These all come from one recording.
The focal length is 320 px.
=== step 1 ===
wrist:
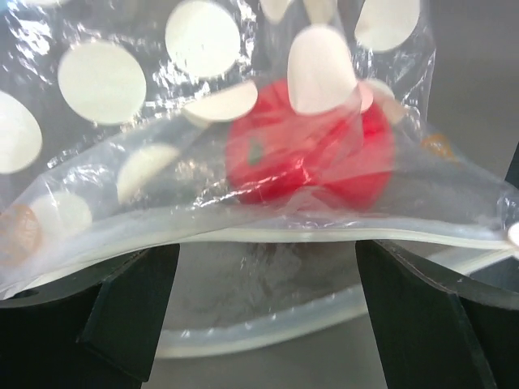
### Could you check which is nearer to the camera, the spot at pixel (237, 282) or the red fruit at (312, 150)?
The red fruit at (312, 150).

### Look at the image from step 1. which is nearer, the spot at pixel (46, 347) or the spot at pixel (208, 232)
The spot at pixel (46, 347).

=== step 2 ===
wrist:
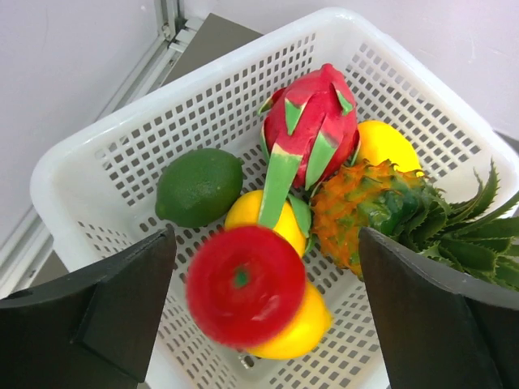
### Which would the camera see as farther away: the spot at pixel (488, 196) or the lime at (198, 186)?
The lime at (198, 186).

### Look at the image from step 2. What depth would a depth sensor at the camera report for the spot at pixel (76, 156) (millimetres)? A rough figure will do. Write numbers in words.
Two hundred twenty-five millimetres.

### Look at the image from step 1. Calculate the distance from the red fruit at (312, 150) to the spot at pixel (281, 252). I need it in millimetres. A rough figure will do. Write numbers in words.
Seventy-one millimetres.

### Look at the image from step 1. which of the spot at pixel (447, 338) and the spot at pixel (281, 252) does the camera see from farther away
The spot at pixel (281, 252).

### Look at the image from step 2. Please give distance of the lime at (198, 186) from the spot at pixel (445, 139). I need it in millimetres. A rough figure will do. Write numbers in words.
Two hundred fifty-four millimetres.

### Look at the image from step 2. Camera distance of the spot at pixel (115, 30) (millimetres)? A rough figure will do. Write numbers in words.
Three hundred sixty millimetres.

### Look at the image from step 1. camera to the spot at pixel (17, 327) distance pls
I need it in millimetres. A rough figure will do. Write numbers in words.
Fifty-five millimetres.

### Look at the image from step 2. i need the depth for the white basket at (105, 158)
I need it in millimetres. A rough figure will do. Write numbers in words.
Two hundred forty-seven millimetres.

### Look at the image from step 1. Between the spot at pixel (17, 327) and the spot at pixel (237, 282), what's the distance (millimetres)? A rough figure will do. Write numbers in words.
One hundred twenty-seven millimetres.

